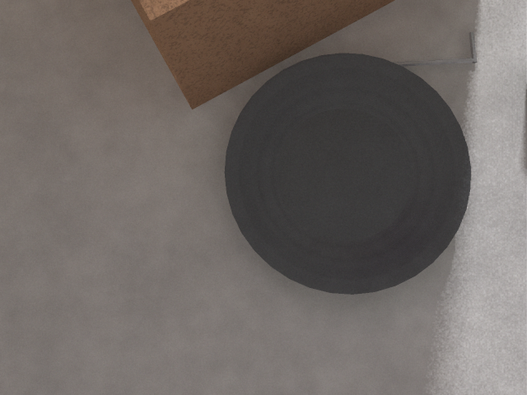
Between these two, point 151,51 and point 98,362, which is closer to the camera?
point 98,362

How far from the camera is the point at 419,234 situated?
461 millimetres

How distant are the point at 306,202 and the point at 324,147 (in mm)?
50

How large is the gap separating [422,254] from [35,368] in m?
0.327

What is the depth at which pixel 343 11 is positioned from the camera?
46.7 cm

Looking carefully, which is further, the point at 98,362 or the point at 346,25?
the point at 346,25

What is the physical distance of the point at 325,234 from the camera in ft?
1.546

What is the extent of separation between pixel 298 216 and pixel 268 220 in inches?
1.07

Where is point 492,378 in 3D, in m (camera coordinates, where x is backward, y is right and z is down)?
(-0.456, 0.184, 0.146)

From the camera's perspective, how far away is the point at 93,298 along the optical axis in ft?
1.544

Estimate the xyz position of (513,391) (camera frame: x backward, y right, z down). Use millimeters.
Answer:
(-454, 201, 156)

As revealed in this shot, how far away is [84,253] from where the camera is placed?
47.6 cm

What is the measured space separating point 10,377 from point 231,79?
0.306m

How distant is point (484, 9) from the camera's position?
503mm

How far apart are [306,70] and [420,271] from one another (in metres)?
0.190

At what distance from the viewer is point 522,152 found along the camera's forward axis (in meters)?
0.483

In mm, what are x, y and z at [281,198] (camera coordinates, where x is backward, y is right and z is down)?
(-476, 15, 1)

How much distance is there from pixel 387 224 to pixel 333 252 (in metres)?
0.052

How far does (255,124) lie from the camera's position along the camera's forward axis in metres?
0.474

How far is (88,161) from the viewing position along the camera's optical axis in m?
0.488
